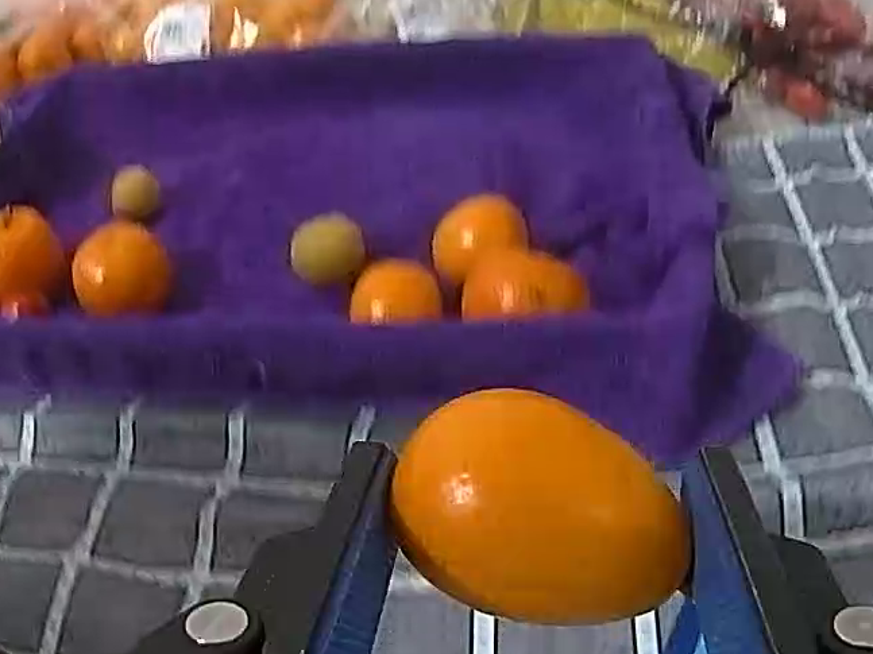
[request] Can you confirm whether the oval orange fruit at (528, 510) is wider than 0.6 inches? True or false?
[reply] True
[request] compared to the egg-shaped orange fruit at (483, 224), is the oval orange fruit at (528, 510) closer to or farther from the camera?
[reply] Closer
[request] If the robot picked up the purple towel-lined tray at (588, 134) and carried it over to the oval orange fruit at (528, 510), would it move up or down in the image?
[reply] Down
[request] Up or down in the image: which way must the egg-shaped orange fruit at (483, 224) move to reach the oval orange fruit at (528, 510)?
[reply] Down
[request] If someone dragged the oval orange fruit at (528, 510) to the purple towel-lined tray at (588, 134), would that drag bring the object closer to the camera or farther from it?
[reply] Farther
